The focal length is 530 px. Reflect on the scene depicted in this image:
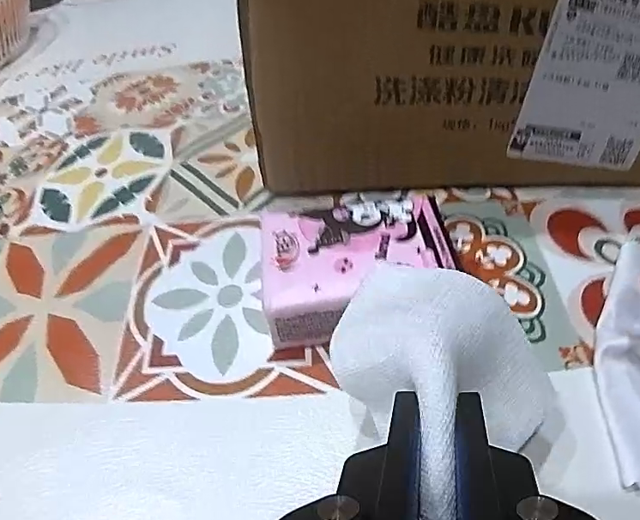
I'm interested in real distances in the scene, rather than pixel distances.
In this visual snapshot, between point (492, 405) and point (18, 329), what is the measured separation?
19.9 centimetres

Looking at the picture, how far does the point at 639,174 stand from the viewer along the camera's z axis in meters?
0.241

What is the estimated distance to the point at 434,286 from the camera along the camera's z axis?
144mm

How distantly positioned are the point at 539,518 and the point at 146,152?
0.286 metres

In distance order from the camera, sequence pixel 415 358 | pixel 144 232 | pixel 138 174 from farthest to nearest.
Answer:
pixel 138 174
pixel 144 232
pixel 415 358

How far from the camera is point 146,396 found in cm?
18.2

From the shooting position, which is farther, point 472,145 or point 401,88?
point 472,145

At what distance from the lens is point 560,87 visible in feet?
0.673

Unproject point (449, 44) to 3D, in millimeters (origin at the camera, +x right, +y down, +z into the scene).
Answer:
(48, -87, 194)

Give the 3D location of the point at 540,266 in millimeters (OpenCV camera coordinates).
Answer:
(94, 3, 213)

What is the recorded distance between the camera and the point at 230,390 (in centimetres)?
18.2

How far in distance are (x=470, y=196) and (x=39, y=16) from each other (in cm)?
62.4

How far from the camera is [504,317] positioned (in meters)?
0.141

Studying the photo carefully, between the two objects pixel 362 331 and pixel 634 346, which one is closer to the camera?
pixel 362 331

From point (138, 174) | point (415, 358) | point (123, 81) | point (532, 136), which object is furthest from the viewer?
point (123, 81)

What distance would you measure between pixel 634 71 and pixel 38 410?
28.9 cm

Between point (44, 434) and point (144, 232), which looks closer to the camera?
point (44, 434)

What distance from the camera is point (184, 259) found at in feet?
0.759

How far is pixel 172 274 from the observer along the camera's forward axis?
0.226m

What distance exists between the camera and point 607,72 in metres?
0.198

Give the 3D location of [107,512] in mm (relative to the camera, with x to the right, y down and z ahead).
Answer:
(-75, 81, 152)

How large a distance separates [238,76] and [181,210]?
14.7cm

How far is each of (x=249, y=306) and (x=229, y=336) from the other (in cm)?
1.6
